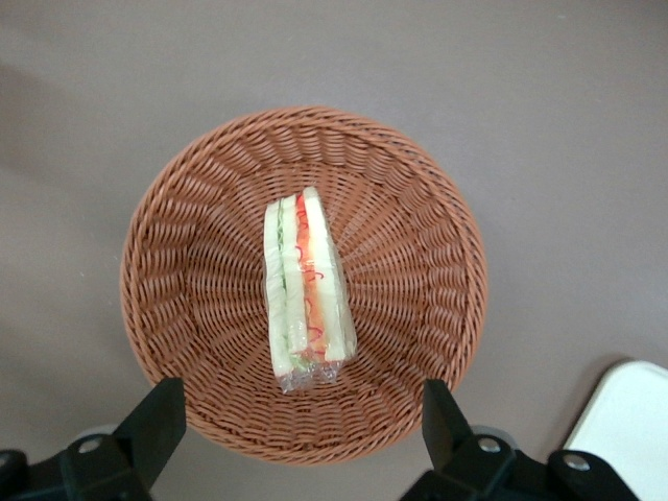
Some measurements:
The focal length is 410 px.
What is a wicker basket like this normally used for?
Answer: Holding or serving food
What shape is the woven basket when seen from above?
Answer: Round
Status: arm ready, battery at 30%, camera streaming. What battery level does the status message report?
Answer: 30%
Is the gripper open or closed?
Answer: Open
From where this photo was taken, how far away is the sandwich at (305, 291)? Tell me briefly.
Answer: Close to 27.3 centimetres.
